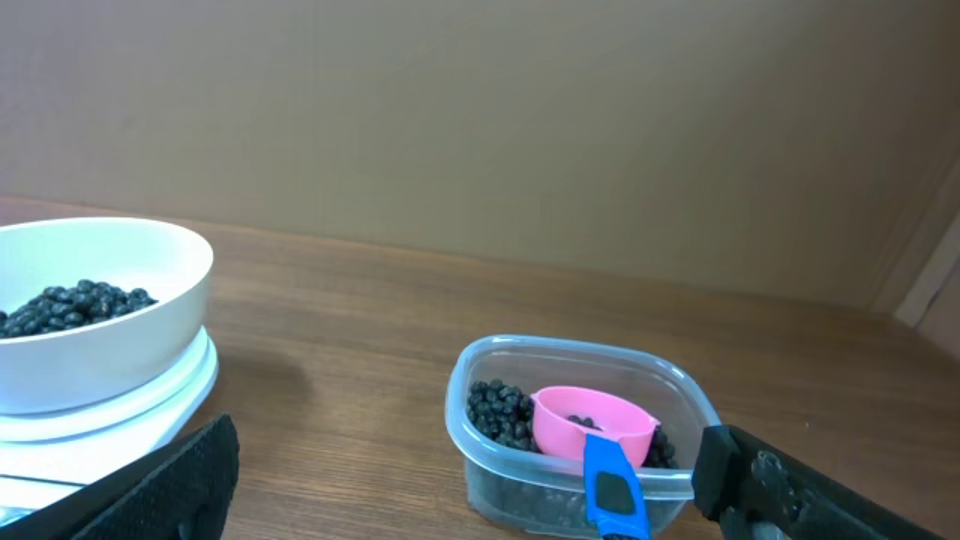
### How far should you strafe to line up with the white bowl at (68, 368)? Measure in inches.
8.4 left

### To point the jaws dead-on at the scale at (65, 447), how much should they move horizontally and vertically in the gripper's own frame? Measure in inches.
9.1 left, 5.2 down

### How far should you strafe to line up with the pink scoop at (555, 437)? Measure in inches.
1.8 right

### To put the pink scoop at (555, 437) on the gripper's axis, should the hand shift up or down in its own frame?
down

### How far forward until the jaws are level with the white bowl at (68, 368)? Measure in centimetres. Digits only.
13.3

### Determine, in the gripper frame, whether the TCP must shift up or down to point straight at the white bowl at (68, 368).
down

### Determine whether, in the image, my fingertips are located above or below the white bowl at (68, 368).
below

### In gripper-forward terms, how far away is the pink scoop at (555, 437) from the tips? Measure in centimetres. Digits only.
14.3

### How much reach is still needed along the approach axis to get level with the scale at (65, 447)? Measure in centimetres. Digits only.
13.1

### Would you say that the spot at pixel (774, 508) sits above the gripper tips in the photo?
no

